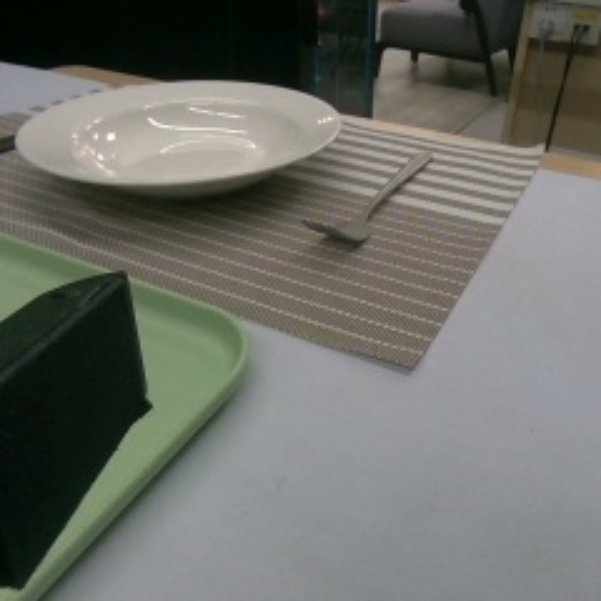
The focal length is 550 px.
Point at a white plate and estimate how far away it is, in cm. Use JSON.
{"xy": [181, 138], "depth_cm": 42.4}
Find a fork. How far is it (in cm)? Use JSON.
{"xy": [349, 231], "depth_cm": 32.3}
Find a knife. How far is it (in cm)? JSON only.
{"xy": [3, 143], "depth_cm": 42.4}
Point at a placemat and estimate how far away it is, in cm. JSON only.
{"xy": [224, 249], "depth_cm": 30.7}
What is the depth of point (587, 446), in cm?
20.2
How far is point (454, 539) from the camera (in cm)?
17.0
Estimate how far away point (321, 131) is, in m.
0.38
